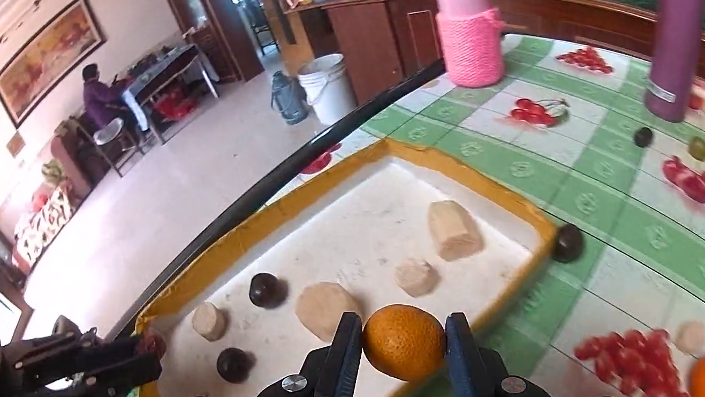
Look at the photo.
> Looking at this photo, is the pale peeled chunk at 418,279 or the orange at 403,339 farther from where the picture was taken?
the pale peeled chunk
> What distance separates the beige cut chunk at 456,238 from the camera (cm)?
21.7 cm
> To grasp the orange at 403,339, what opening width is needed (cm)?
3.0 cm
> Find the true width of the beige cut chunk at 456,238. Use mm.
31 mm
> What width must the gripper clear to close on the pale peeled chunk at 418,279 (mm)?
28 mm
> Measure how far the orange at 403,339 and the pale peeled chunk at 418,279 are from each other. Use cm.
10.5 cm
